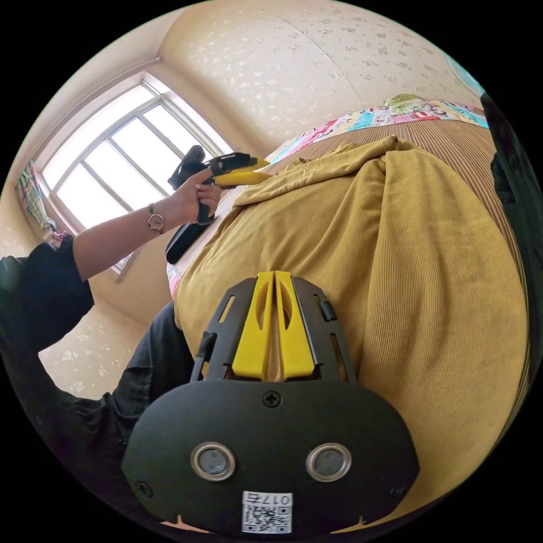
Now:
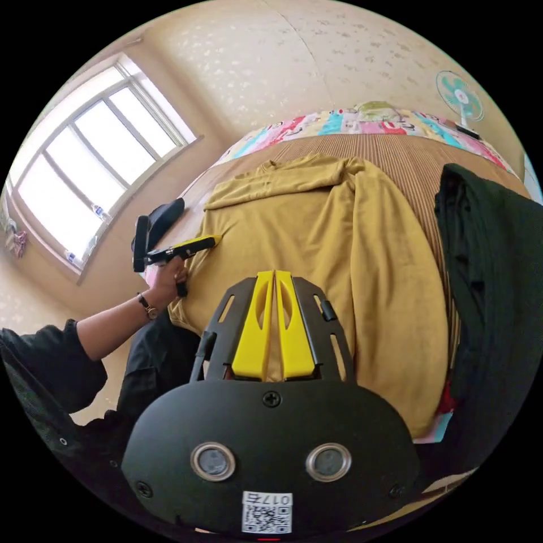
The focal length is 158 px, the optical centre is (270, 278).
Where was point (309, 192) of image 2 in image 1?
[329, 182]
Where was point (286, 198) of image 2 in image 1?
[302, 192]
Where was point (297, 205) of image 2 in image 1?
[312, 197]
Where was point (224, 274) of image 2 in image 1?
[219, 281]
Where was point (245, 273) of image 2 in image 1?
[235, 280]
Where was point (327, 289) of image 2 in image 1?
hidden
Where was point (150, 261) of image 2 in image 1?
moved
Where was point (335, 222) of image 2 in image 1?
[356, 209]
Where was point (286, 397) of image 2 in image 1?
on the gripper
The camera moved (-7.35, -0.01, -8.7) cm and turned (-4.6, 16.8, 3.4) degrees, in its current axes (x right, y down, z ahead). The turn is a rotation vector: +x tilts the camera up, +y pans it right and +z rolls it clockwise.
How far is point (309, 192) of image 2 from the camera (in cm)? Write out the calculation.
Same point in image 1: (329, 182)
Lens distortion: too large to triangulate
Estimated depth ≈ 36.1 cm
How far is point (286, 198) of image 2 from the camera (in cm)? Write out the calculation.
Same point in image 1: (302, 192)
Lens distortion: too large to triangulate
Estimated depth ≈ 38.1 cm
